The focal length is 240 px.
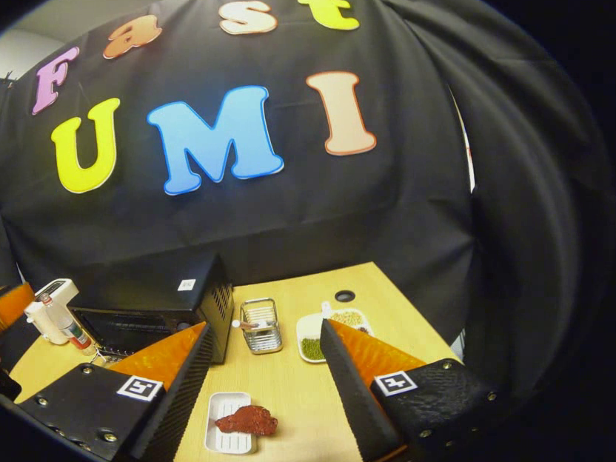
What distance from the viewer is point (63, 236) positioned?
47.4cm

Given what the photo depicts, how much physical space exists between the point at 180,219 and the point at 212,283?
0.260 m

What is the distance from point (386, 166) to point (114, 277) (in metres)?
0.806

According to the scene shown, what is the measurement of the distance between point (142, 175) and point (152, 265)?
0.936 ft

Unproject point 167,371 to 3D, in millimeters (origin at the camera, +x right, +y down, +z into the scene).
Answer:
(-58, 73, 74)

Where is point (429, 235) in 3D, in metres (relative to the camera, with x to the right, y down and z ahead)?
(0.400, 0.020, 0.706)

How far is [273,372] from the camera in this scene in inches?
15.04

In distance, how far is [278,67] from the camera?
49.3 cm

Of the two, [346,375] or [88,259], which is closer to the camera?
[346,375]

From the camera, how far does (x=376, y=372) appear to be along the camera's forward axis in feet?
0.279

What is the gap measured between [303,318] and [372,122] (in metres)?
0.604

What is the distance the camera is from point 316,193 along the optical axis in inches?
24.86

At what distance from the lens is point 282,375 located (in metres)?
0.376

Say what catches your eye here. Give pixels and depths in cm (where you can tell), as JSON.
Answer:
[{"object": "wooden table", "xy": [305, 389], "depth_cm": 33.9}, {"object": "wire basket", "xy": [265, 329]}, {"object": "small white dish", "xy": [225, 438]}, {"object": "plastic bottle", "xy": [72, 329]}, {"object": "oven", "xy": [157, 300], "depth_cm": 34.2}]

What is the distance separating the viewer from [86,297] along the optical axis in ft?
1.077

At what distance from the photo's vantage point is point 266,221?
2.075 ft

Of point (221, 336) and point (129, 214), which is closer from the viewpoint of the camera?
point (221, 336)

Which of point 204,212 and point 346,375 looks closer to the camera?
point 346,375
